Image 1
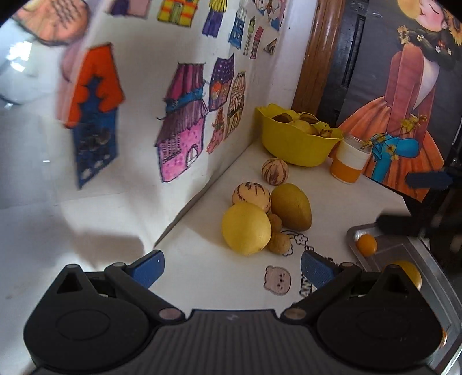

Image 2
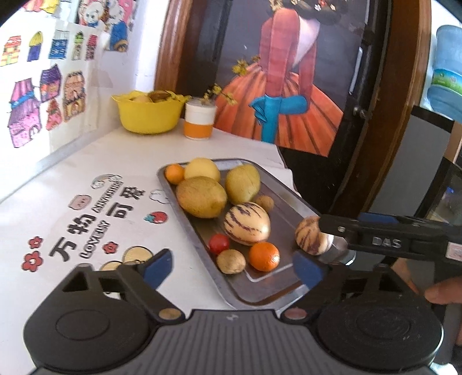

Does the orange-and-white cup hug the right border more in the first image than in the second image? yes
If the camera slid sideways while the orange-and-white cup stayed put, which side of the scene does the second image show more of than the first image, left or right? right
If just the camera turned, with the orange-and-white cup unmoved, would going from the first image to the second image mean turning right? yes
